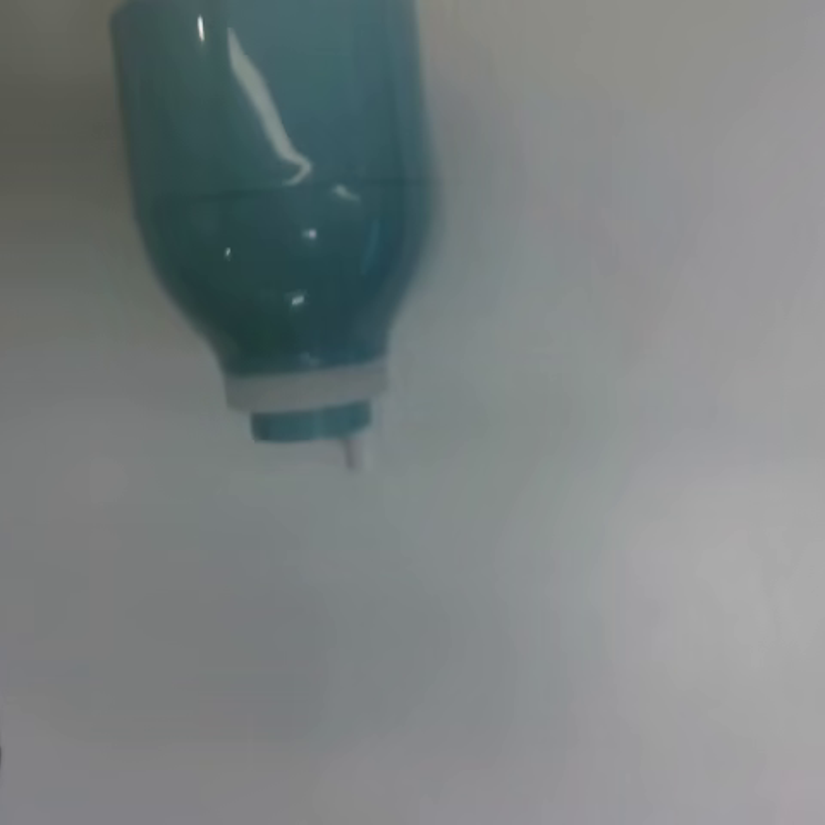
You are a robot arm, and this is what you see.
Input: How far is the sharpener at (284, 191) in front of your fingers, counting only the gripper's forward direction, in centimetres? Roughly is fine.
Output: 9
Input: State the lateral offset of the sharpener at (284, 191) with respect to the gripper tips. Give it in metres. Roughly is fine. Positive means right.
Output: -0.03
